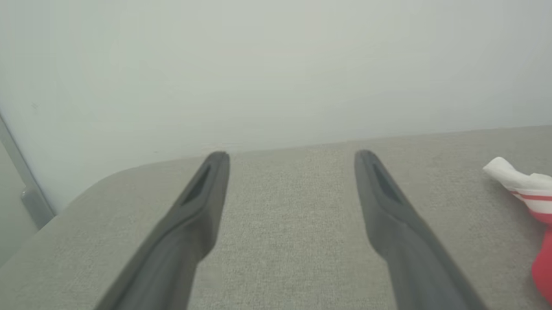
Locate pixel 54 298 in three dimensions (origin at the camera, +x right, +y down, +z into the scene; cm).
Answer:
(-20.5, 13.4, 31.0)

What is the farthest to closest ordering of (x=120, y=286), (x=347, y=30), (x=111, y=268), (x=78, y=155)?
(x=78, y=155), (x=347, y=30), (x=111, y=268), (x=120, y=286)

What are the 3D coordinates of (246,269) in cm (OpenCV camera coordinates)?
(-2.6, 10.1, 29.0)

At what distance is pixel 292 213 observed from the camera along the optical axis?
0.345m

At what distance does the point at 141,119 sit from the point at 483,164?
26.04 inches

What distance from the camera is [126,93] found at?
696 mm

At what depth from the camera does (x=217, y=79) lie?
0.659m

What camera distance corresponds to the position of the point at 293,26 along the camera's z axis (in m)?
0.594

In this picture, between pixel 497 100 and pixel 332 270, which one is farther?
pixel 497 100

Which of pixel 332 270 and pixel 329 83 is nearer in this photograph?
pixel 332 270

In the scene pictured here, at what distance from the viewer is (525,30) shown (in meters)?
0.546

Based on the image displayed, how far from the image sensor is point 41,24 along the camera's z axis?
2.116 feet

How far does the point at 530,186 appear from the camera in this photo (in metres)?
0.239

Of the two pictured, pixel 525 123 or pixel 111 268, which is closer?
pixel 111 268

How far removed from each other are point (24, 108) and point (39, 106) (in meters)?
0.037

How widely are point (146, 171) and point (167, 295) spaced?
0.493 metres

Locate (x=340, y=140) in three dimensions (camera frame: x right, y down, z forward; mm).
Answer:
(142, -34, 690)

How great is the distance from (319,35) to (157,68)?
0.338m

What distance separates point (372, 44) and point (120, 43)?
1.647 ft

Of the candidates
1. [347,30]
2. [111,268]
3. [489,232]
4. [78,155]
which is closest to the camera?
[489,232]

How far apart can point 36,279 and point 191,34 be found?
18.38 inches

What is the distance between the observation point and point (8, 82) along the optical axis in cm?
71.4

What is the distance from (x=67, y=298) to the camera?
0.305m
